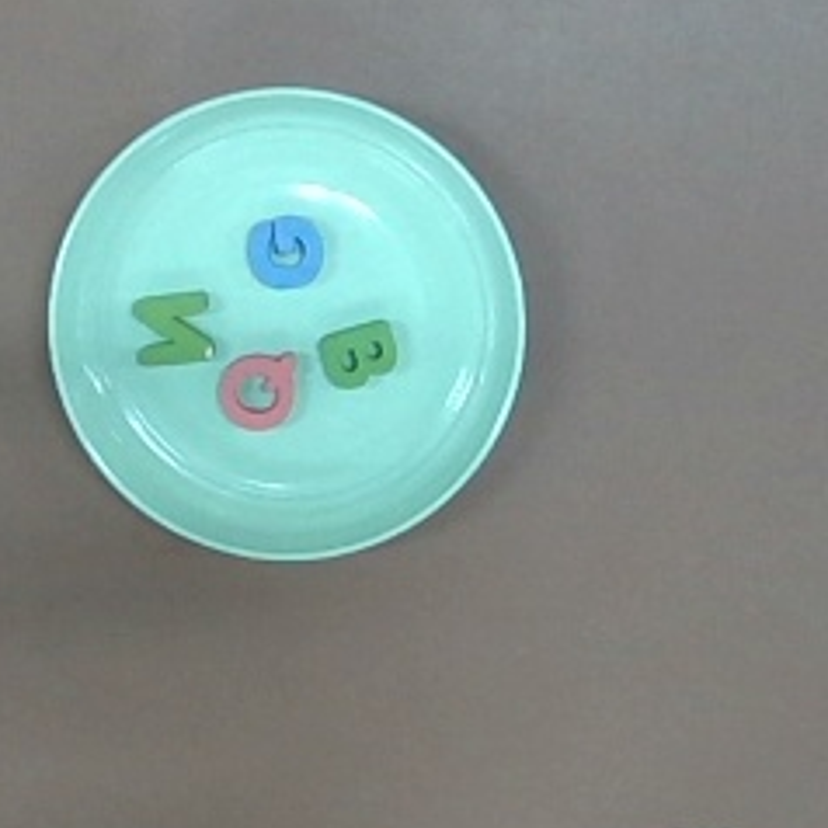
(1) How wide must the gripper open to fit around the light green plate near column 290, row 297? Use millimeters.
Solution: around 199 mm
(2) So how far away from us is the light green plate near column 290, row 297 in this picture? Use millimeters.
Solution: around 582 mm
